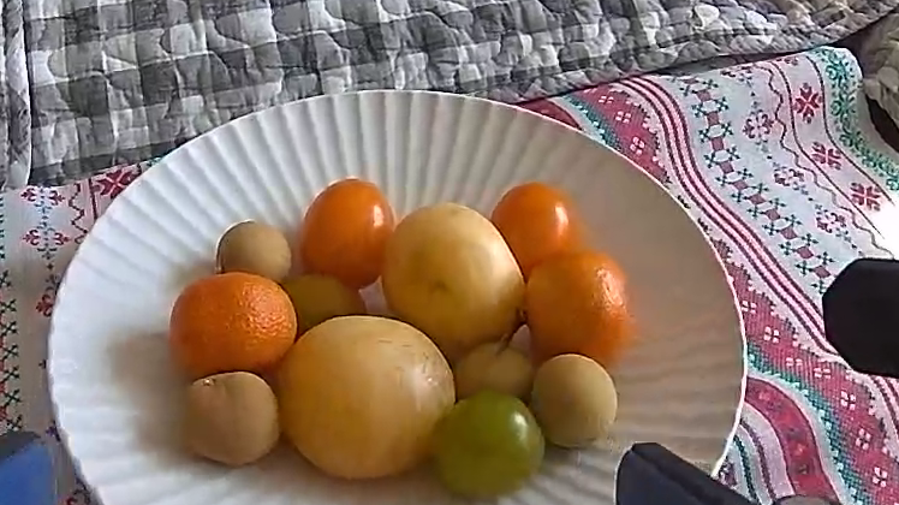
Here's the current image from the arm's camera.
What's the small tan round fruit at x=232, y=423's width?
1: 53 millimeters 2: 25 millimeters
2: 25 millimeters
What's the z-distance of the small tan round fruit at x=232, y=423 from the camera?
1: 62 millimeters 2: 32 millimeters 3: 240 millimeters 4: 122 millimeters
3: 240 millimeters
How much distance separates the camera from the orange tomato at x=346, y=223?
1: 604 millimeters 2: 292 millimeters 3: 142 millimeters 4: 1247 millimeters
2: 292 millimeters
